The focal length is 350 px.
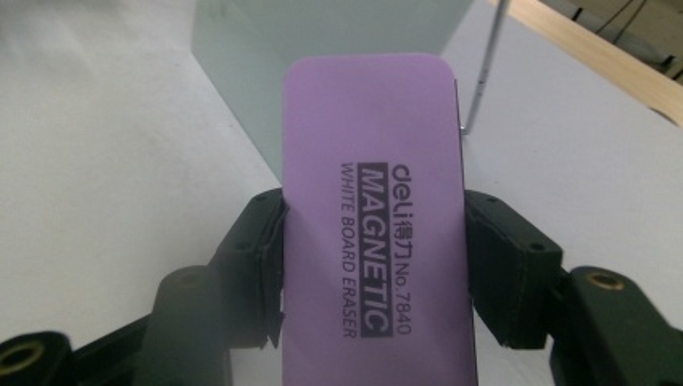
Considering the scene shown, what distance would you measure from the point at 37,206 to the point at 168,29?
0.191m

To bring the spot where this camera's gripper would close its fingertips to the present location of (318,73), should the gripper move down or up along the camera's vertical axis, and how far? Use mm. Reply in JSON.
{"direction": "up", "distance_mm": 35}

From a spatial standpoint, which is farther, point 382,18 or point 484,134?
point 484,134

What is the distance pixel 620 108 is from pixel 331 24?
0.924 feet

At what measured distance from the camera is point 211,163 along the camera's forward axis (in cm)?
23.8

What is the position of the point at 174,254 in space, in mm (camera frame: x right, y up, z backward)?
(-96, -36, -201)

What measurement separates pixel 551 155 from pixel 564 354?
0.244m

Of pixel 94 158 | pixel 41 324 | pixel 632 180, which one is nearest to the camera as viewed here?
pixel 41 324

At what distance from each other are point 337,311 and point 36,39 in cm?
36.8

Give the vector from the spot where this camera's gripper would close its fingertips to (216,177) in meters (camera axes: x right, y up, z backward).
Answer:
(-0.091, 0.016, -0.120)

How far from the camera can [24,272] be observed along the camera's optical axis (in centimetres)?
18.9

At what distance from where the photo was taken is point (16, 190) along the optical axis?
0.216 metres

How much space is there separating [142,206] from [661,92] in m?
0.482

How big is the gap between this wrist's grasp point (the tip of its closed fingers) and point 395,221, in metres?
0.032

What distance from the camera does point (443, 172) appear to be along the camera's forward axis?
3.18 inches

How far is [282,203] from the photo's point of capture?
0.086m

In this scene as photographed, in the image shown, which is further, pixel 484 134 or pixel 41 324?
pixel 484 134

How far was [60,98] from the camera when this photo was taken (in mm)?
260

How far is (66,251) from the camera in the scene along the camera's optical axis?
19.7 centimetres

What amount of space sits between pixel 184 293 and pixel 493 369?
0.582ft

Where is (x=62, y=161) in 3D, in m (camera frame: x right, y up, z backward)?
(-0.184, 0.020, -0.230)

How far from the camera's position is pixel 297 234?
0.083 meters

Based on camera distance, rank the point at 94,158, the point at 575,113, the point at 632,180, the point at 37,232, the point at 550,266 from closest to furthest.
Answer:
the point at 550,266, the point at 37,232, the point at 94,158, the point at 632,180, the point at 575,113

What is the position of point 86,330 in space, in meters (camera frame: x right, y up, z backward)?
(-0.129, -0.070, -0.176)

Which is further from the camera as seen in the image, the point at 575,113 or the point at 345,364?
the point at 575,113

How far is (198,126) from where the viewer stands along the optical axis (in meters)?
0.256

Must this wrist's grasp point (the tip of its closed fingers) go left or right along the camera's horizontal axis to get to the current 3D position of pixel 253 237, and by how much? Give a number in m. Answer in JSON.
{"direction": "left", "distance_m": 0.027}
